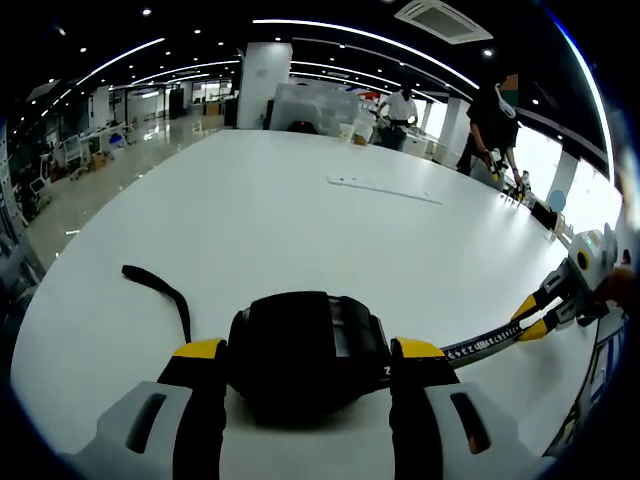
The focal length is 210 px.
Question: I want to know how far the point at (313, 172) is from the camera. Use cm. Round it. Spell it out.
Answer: Forty-seven centimetres.

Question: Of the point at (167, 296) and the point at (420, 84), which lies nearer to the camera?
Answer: The point at (167, 296).

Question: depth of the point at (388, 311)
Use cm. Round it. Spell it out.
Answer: Twenty centimetres.

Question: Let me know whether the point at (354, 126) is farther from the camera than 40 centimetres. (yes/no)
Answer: Yes.

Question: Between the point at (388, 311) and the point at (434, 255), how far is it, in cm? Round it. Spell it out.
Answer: Fifteen centimetres.

